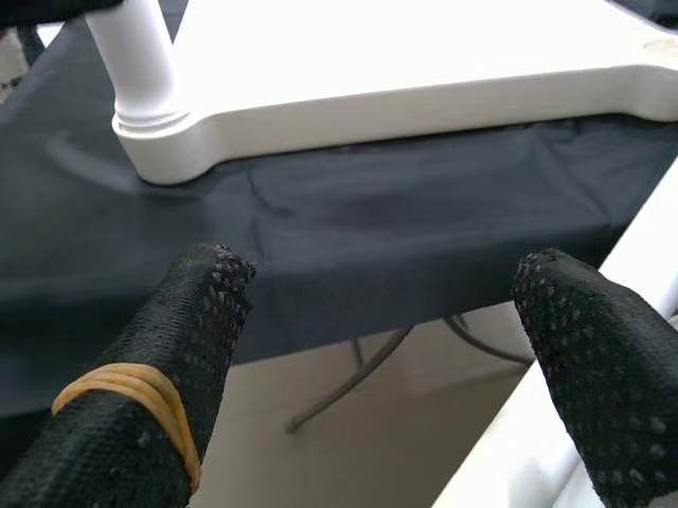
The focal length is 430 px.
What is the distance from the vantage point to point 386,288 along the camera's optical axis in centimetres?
21.4

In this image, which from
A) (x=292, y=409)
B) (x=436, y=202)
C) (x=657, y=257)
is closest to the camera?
(x=657, y=257)

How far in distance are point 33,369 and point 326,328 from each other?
134mm

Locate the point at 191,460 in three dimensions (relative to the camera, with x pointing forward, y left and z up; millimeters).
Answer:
(64, 23, -33)

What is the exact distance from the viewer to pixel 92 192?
257mm

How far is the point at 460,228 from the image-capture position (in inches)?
9.22

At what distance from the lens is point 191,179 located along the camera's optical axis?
0.865 ft

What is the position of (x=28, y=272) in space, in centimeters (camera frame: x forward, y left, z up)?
(21.0, 15.5, -1.4)

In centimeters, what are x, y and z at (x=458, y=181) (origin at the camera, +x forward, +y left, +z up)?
(26.3, -7.3, 3.9)

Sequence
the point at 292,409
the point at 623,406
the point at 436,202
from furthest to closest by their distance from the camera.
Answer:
the point at 292,409, the point at 436,202, the point at 623,406

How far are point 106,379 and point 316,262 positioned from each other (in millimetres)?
160

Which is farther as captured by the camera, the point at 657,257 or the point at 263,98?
the point at 263,98

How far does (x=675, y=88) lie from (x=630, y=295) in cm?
27.5

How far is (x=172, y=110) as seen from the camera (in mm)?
238

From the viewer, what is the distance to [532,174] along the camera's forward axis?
26.8 centimetres

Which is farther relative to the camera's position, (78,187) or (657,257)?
(78,187)

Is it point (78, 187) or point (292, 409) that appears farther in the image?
point (292, 409)

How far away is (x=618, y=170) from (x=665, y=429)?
0.839ft

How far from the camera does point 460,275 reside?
0.712 ft

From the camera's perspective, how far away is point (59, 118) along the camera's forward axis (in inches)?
13.33

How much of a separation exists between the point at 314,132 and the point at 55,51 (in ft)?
1.18

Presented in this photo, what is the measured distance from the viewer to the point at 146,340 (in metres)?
0.06

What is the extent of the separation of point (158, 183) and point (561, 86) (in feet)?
0.87
